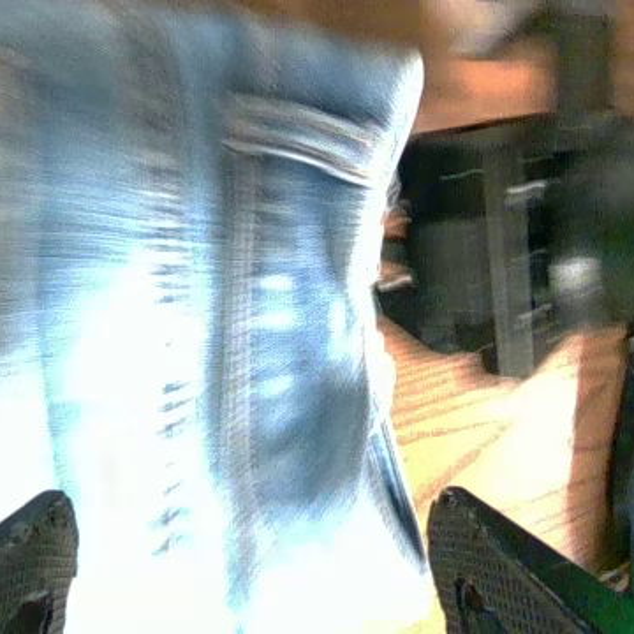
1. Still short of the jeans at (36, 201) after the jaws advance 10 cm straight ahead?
yes
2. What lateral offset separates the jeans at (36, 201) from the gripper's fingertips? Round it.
8 cm left
